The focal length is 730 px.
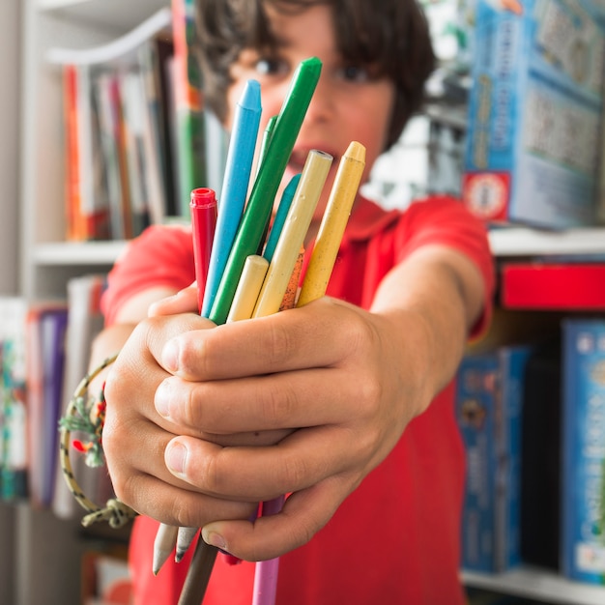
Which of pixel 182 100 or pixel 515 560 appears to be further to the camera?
pixel 182 100

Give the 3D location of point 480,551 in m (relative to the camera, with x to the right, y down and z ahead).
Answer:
(0.17, 0.23, 0.67)

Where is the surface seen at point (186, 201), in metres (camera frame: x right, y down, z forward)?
(-0.13, -0.11, 0.80)

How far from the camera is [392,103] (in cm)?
62

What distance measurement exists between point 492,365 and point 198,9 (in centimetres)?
43

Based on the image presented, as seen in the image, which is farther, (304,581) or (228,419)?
(304,581)

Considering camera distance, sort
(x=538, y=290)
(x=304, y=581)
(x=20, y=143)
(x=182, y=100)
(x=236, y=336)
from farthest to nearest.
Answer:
1. (x=20, y=143)
2. (x=182, y=100)
3. (x=538, y=290)
4. (x=304, y=581)
5. (x=236, y=336)

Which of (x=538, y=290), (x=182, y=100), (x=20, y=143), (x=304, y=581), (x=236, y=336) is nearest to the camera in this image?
(x=236, y=336)

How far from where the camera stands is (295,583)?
45 centimetres

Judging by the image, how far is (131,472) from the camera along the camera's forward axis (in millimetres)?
241

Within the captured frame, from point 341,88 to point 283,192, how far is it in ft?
1.15

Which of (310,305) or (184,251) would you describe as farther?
(184,251)

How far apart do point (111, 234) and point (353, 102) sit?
47cm

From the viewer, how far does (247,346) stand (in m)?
0.21

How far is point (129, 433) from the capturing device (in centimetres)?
24

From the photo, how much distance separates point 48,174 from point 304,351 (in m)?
0.81

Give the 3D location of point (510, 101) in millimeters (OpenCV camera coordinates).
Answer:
(174, -168, 607)

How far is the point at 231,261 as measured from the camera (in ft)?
0.71

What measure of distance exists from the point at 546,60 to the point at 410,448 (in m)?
0.35

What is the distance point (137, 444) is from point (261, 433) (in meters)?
0.04

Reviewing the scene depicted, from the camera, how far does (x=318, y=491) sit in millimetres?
238

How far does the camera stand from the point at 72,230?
3.12 ft

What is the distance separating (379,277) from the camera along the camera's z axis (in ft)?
1.81
